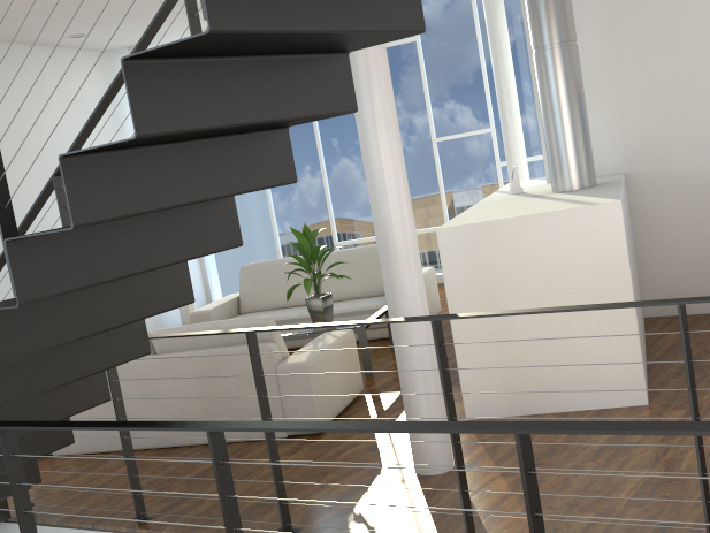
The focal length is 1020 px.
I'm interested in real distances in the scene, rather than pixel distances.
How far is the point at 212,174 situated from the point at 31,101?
16.0 feet

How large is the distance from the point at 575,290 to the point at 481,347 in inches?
18.0

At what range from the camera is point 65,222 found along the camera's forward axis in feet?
11.6

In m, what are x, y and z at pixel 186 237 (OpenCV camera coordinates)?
(-0.50, -0.09, 2.98)

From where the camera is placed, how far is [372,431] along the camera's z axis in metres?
1.89

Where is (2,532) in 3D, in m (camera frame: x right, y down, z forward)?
(-1.48, 1.11, 4.13)

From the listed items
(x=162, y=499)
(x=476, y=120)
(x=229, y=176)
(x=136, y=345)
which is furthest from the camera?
(x=476, y=120)

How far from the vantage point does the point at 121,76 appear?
3.29m

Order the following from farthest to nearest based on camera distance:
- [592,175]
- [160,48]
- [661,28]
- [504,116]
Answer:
1. [504,116]
2. [661,28]
3. [592,175]
4. [160,48]

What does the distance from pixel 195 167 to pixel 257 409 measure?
2.19 meters

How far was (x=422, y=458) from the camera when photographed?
3800 millimetres

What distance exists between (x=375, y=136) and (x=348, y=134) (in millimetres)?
5369

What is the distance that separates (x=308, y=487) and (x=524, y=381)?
1.08 metres

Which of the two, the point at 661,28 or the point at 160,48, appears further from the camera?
the point at 661,28

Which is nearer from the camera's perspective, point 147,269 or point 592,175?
point 147,269

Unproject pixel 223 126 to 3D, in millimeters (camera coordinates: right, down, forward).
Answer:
(-309, -329, 2394)

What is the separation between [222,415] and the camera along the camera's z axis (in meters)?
4.70

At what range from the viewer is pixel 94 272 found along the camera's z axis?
8.72 feet

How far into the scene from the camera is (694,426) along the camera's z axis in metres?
1.61

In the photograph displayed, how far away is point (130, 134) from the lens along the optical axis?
8496mm

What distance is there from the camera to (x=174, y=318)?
346 inches

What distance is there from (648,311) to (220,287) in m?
4.56

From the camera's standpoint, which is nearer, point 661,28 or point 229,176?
point 229,176
